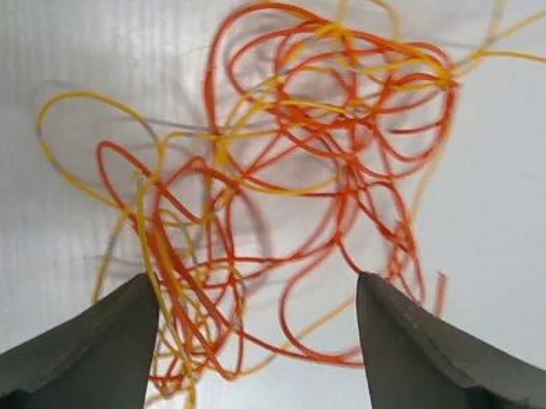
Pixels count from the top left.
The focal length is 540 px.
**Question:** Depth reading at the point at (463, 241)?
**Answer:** about 25.6 centimeters

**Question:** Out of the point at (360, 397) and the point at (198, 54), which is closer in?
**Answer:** the point at (198, 54)

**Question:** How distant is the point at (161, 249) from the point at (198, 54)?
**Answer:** about 7.2 centimeters

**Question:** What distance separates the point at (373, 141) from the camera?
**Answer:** about 22.1 centimeters

